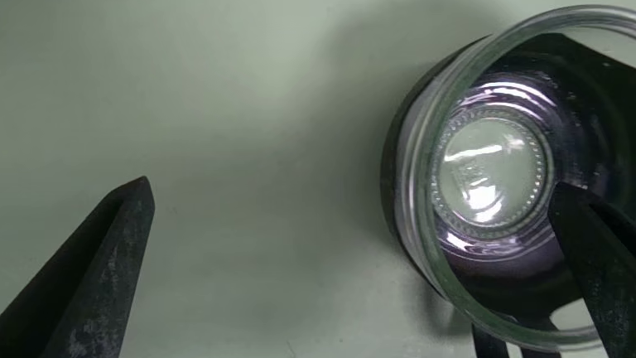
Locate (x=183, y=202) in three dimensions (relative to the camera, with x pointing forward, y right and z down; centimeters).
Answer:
(15.7, -4.0, 0.7)

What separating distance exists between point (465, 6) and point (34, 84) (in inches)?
4.99

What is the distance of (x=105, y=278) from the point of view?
0.09 m

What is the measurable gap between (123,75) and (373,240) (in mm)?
87

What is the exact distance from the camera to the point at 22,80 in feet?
0.49

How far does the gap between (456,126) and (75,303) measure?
0.393 feet

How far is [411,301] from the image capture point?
16.6 cm

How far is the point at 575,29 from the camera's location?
13.0cm

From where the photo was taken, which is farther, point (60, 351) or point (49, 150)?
point (49, 150)

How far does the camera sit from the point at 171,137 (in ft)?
0.51

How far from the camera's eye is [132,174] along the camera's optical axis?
0.507 feet

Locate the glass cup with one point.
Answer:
[496, 167]

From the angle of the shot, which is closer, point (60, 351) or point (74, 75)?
point (60, 351)

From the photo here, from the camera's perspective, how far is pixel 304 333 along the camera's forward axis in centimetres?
16.3

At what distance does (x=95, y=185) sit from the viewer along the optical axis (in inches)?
6.04

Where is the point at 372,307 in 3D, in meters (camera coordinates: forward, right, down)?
(0.165, 0.017, 0.040)

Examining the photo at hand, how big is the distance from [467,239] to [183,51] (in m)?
0.10

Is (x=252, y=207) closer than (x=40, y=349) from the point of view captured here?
No
